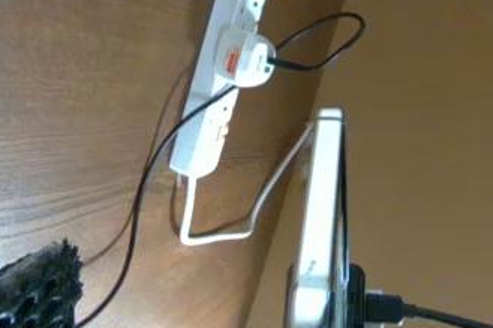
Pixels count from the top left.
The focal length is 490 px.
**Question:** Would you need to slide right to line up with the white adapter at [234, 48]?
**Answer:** Nope.

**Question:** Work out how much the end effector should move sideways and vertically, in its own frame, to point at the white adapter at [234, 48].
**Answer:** Left 7.1 centimetres; down 7.1 centimetres.

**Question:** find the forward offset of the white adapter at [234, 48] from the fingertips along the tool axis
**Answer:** 34.0 centimetres.

